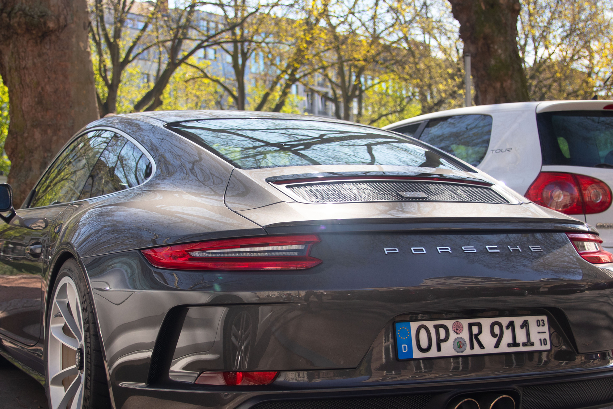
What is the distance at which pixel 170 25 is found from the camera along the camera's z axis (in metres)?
25.3

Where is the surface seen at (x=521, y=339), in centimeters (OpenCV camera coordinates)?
(69, 44, 255)

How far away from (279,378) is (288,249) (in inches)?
15.1

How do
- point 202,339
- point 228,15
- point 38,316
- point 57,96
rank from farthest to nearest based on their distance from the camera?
point 228,15
point 57,96
point 38,316
point 202,339

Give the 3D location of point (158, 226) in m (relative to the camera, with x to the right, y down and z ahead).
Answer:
(-0.49, 0.07, 2.59)

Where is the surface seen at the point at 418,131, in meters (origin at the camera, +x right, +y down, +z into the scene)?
(0.88, -0.57, 6.33)

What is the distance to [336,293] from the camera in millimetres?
2325

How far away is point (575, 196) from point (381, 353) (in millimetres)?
2592

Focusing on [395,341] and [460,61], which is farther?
[460,61]

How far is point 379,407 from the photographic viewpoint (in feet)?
7.73

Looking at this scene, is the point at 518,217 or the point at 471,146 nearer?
the point at 518,217

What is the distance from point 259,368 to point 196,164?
95 cm

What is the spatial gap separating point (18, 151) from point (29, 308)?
5321 mm

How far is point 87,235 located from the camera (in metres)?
2.92

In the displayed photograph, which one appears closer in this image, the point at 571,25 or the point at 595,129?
the point at 595,129

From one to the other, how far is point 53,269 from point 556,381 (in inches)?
78.5

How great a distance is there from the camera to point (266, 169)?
9.39 feet

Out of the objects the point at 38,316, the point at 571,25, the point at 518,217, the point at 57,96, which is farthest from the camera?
the point at 571,25

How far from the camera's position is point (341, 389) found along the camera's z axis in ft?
7.59

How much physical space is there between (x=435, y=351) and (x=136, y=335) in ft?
3.08

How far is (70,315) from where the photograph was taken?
3.03 metres

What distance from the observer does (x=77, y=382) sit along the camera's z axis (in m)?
2.93

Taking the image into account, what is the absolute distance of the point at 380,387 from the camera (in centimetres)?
234
